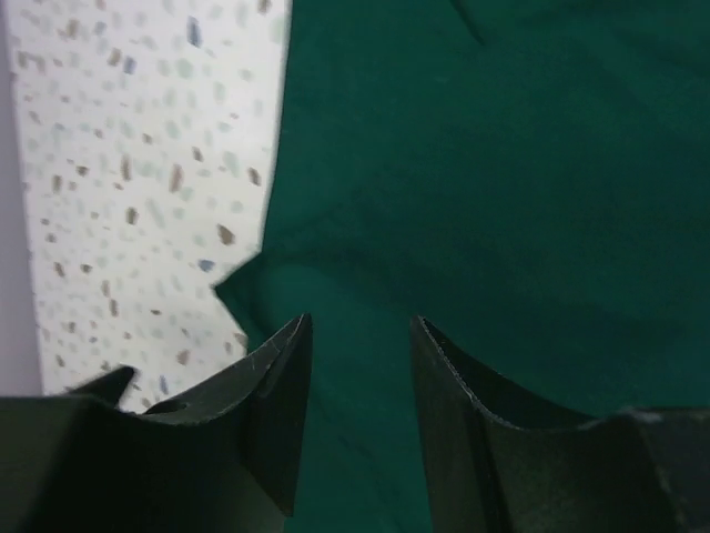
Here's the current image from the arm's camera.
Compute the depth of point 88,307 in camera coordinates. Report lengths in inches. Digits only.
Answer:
19.4
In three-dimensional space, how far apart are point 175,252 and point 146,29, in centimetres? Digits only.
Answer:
19.0
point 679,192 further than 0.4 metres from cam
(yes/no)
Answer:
no
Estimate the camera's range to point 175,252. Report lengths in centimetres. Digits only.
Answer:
39.4
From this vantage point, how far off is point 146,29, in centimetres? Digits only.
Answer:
36.3
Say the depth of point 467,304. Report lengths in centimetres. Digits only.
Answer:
23.7
